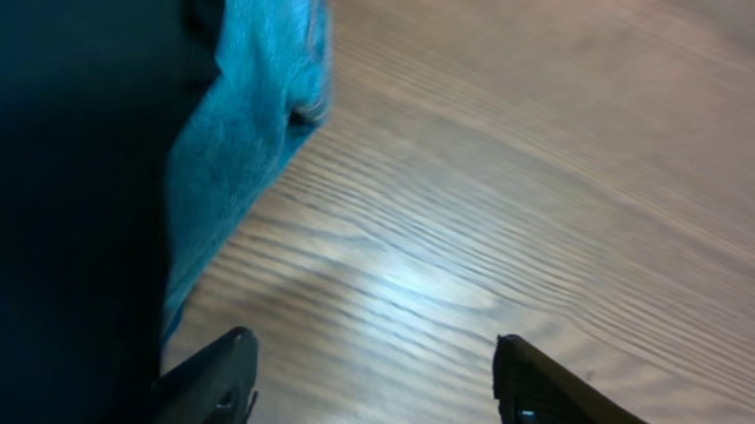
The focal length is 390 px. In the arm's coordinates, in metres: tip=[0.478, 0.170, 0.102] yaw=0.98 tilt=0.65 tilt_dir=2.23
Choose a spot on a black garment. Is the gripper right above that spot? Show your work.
Black garment: pixel (109, 70)
Spot straight below the gripper: (328, 309)
Gap right in the picture ≈ -0.112 m
Gap up in the picture ≈ 0.116 m
Picture right, in the arm's axes = (cos(yaw), sin(yaw)) = (cos(0.98), sin(0.98)) = (0.557, 0.830)
Picture up, in the arm's axes = (-sin(yaw), cos(yaw)) = (-0.830, 0.557)
Move = gap right × picture right + gap up × picture up = -0.112 × (0.557, 0.830) + 0.116 × (-0.830, 0.557) = (-0.159, -0.028) m
Target = tip + move = (0.478, 0.170) + (-0.159, -0.028) = (0.319, 0.142) m
Distance to move = √((-0.159)² + (-0.028)²) = 0.161 m
Lined up (within 0.02 m)? 0.161 ≥ 0.02, so no
